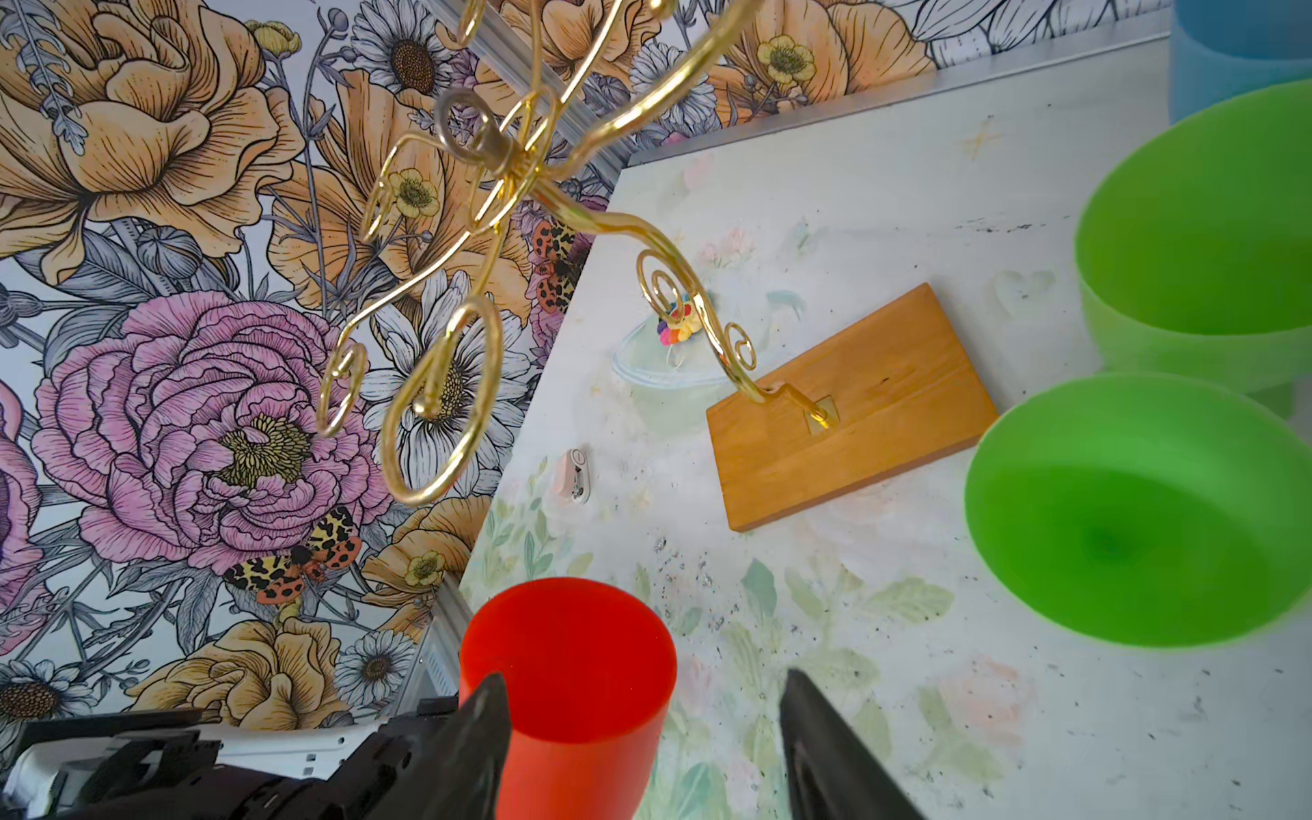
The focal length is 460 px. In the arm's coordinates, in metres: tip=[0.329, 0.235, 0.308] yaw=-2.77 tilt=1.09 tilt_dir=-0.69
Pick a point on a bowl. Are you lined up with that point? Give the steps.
Bowl: pixel (1141, 480)
Going straight down, the gripper lands at: (953, 665)
Gap right in the image ≈ 0.101 m
Gap up in the image ≈ 0.064 m
Image right, in the arm's axes = (cos(yaw), sin(yaw)) = (cos(-2.77), sin(-2.77)) = (-0.932, -0.363)
Image up, in the arm's axes = (-sin(yaw), cos(yaw)) = (0.363, -0.932)
Move = gap right × image right + gap up × image up = 0.101 × (-0.932, -0.363) + 0.064 × (0.363, -0.932) = (-0.071, -0.096) m
New position = tip + move = (0.329, 0.235) + (-0.071, -0.096) = (0.258, 0.139) m
Length of the move = √((-0.071)² + (-0.096)²) = 0.119 m
Lined up (within 0.02 m)? 0.119 ≥ 0.02, so no
